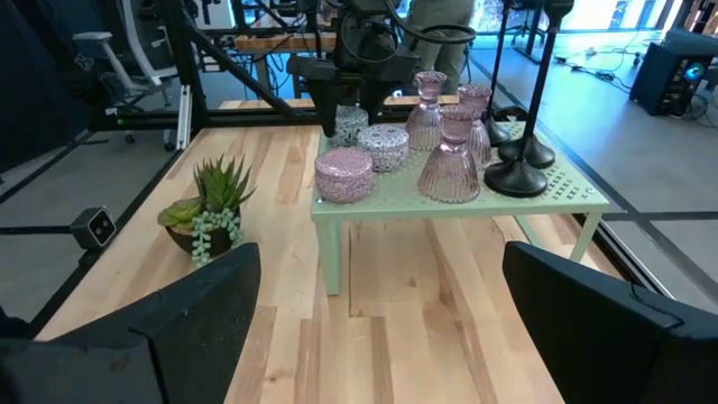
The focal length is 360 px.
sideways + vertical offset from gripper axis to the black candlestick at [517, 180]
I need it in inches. 6.5 in right, 2.4 in down.
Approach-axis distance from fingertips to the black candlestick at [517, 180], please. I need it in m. 0.286 m.
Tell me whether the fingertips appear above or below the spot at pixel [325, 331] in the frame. Above.
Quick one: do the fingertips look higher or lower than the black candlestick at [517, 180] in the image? Lower.
